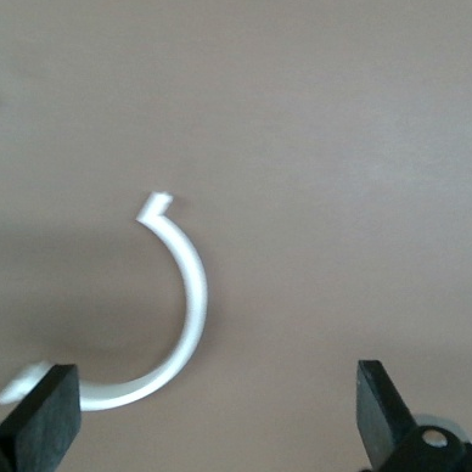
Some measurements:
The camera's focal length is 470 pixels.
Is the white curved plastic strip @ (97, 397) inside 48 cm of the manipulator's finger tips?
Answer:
yes
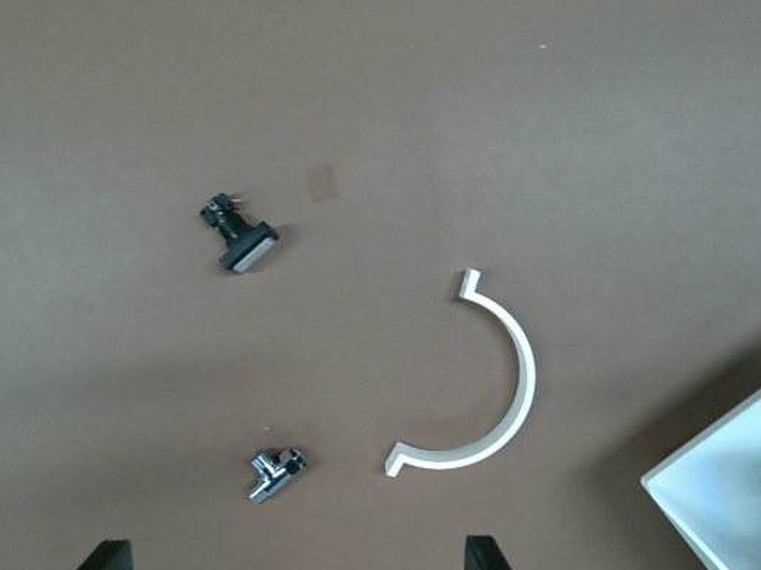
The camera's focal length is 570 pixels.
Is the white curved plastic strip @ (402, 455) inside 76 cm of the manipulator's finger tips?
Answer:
yes
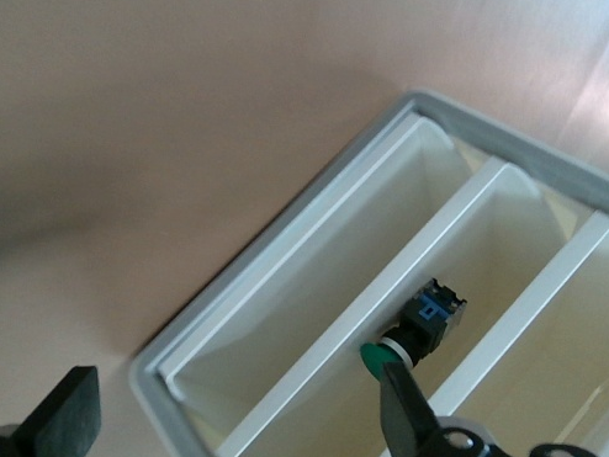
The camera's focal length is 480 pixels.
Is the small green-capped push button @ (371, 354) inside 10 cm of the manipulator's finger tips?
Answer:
no
